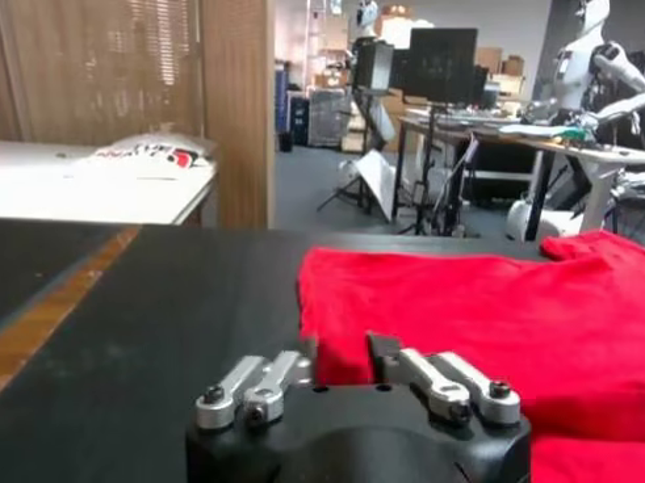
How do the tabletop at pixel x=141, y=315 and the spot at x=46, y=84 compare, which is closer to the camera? Pretty sure it's the tabletop at pixel x=141, y=315.
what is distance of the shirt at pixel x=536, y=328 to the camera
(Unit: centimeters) The depth is 35.4 cm.
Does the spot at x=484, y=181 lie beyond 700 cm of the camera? no
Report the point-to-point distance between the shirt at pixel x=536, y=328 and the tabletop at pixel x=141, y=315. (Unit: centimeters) Roughly 32.7 cm.
